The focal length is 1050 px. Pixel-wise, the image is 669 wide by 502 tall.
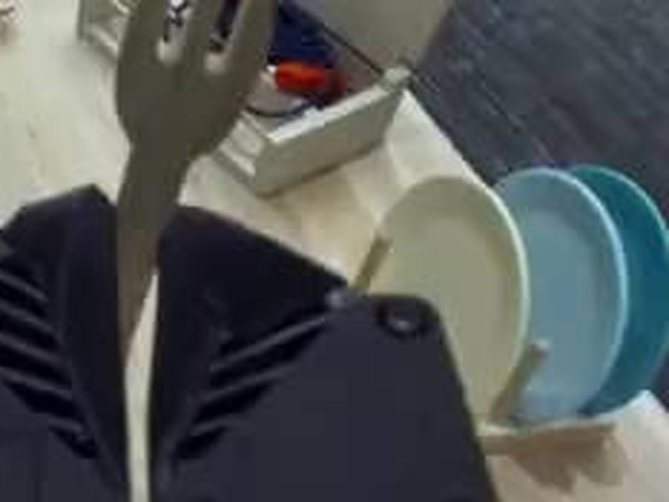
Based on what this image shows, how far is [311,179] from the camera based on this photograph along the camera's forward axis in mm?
628

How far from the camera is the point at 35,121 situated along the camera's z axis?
596 mm

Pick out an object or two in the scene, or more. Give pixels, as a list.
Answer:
- light-wood fork (190, 21)

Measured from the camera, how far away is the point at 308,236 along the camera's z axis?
0.596 metres

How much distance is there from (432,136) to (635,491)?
0.825 ft

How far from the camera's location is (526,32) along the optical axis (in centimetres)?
249.5

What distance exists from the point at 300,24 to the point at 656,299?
0.916 feet

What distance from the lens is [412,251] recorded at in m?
0.506

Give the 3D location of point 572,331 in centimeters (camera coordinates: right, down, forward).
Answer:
(10.0, 3.4, 48.9)

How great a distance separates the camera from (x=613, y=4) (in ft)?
8.837

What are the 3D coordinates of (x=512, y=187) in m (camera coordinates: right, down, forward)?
(0.081, -0.030, 0.518)

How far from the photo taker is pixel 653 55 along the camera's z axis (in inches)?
100.93

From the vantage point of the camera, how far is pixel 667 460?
0.556 m
